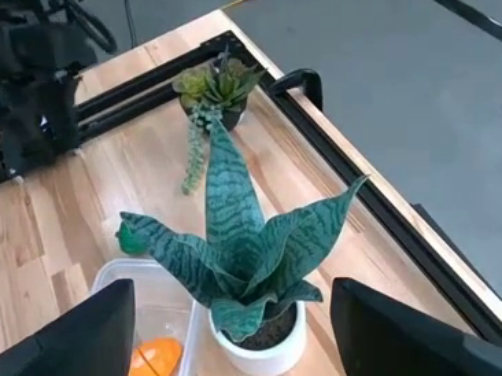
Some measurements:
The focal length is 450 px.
Of the two objects the orange toy vegetable at (155, 354) and the green plant at (244, 255), which is at the greater distance from the gripper's fingertips?
=> the orange toy vegetable
Is the white pot at (268, 362) within 20 cm of the gripper's fingertips by straight-line distance? (Y/N)
=> N
